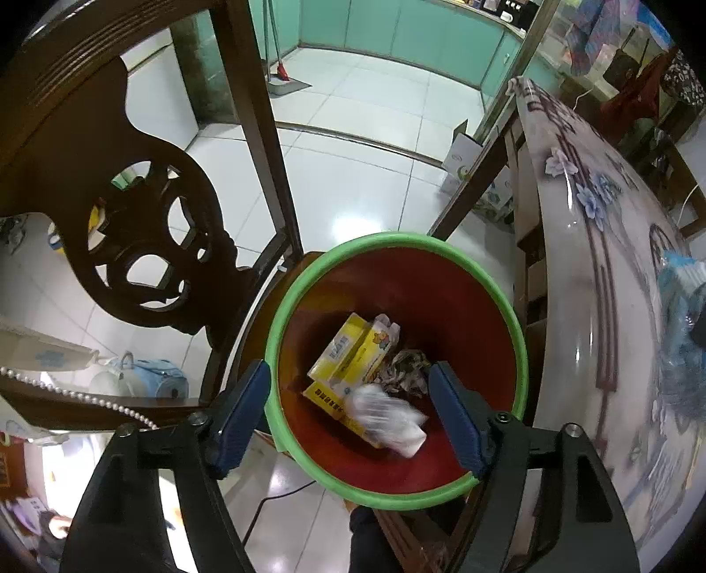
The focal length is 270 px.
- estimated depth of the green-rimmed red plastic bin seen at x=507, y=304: 23.3 cm
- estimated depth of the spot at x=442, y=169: 120.3 cm
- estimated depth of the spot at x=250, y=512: 62.7 cm
